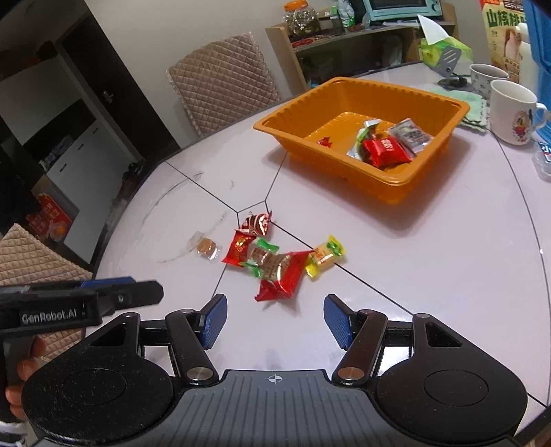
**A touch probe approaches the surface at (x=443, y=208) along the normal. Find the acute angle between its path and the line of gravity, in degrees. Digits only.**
0

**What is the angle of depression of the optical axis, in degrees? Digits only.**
44

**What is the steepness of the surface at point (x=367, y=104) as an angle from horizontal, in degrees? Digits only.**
75

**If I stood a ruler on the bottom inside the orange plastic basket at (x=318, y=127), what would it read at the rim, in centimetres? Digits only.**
7

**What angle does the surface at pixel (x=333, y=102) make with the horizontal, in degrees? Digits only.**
74

